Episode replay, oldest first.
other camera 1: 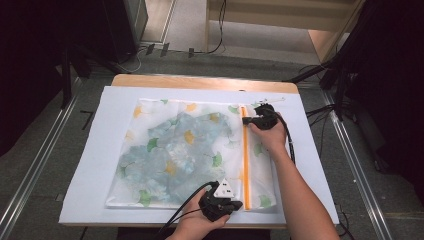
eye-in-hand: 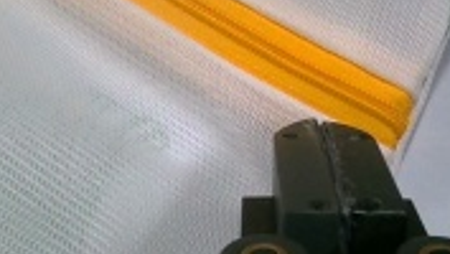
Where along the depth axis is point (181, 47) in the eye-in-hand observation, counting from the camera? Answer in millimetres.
122
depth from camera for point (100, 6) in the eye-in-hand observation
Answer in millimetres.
123
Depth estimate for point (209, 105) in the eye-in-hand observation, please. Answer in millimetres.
115
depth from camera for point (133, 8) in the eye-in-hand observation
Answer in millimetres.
125
